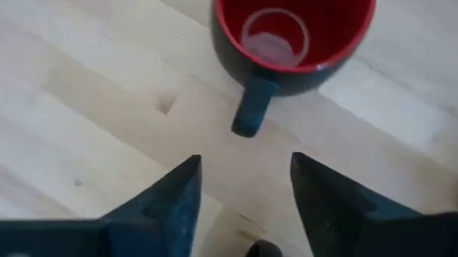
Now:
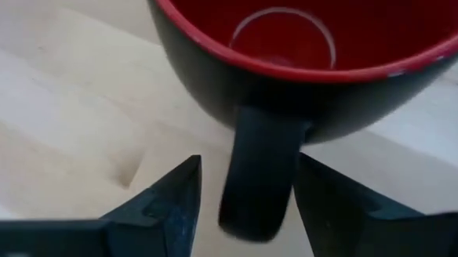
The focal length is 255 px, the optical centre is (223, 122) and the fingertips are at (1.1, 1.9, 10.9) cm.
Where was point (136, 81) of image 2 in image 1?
[176, 45]
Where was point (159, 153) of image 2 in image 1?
[189, 94]
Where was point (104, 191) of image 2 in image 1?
[150, 114]
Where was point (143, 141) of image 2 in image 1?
[179, 86]
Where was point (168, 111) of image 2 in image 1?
[198, 68]
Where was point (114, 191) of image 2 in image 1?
[156, 115]
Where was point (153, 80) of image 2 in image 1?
[188, 45]
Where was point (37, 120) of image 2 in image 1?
[105, 63]
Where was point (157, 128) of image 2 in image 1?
[189, 79]
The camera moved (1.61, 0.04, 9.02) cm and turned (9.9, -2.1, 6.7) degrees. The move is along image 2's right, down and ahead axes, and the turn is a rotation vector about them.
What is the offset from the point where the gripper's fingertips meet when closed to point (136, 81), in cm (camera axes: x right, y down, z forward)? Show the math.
Match in image 1: (176, 45)
Lens distortion: small
Without the rotation = (176, 45) rotated by (-9.9, 2.1, -6.7) degrees = (181, 97)
Shift in x = 181 - 136 = 45 px
Pixels from centre = 181 - 223 = -42 px
Depth = (focal length * move right - pixels from centre * move ahead) / shift = (255 * 1.61 - (-42) * 9.02) / 45 = (410.55 - (-378.84)) / 45 = 789.39 / 45 = 17.5 cm
Right of the camera = (x - centre x) * depth / focal length = (136 - 223) * 17.5 / 255 = -6.0 cm
Down from the camera = (y - centre y) * depth / focal length = (81 - 122) * 17.5 / 255 = -2.8 cm
From the fingertips = (right, down, depth) - fingertips = (-6.0, -2.8, 17.5) - (1.1, 1.9, 10.9) = (-7.1, -4.7, 6.6) cm
Between the fingers? no
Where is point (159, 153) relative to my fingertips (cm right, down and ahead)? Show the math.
Match in image 1: (189, 94)
Lens distortion: small
Without the rotation = (189, 94) rotated by (-9.9, 2.1, -6.7) degrees = (198, 142)
Shift in x = 198 - 159 = 39 px
Pixels from centre = 198 - 223 = -25 px
Depth = (focal length * move right - pixels from centre * move ahead) / shift = (255 * 1.61 - (-25) * 9.02) / 39 = (410.55 - (-225.5)) / 39 = 636.05 / 39 = 16.3 cm
Right of the camera = (x - centre x) * depth / focal length = (159 - 223) * 16.3 / 255 = -4.1 cm
Down from the camera = (y - centre y) * depth / focal length = (153 - 122) * 16.3 / 255 = 2.0 cm
From the fingertips = (right, down, depth) - fingertips = (-4.1, 2.0, 16.3) - (1.1, 1.9, 10.9) = (-5.2, 0.1, 5.4) cm
Between the fingers? no
